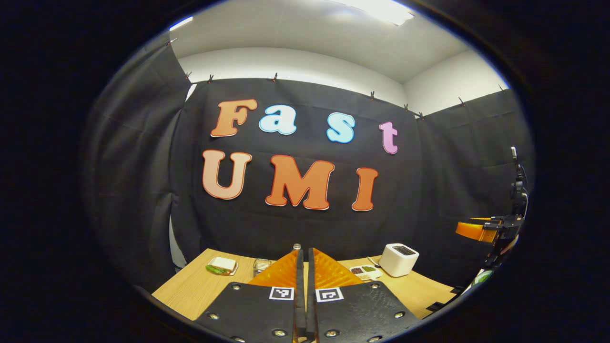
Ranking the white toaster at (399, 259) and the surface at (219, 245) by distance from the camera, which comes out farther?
the surface at (219, 245)
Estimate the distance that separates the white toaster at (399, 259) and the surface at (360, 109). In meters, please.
1.101 metres
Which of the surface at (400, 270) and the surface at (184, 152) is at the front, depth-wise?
the surface at (400, 270)
